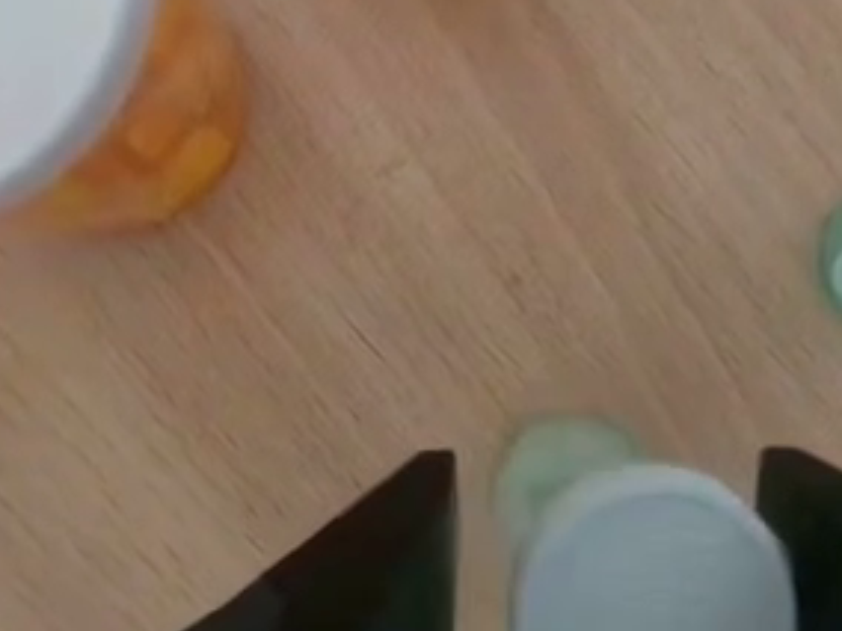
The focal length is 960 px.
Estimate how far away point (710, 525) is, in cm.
8.4
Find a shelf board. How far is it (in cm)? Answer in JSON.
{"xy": [472, 250], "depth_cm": 14.4}
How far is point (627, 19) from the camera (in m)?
0.143
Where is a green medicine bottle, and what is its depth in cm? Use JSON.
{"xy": [647, 605], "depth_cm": 8.4}
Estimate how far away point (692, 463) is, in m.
0.148
